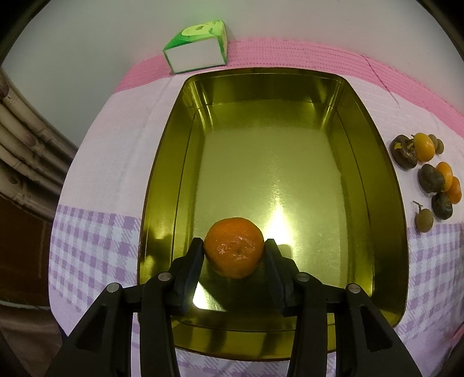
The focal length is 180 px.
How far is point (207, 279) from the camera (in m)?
0.13
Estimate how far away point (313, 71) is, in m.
0.14
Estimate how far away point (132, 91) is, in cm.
25.7
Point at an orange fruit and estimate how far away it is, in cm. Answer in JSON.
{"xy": [234, 242], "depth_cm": 10.4}
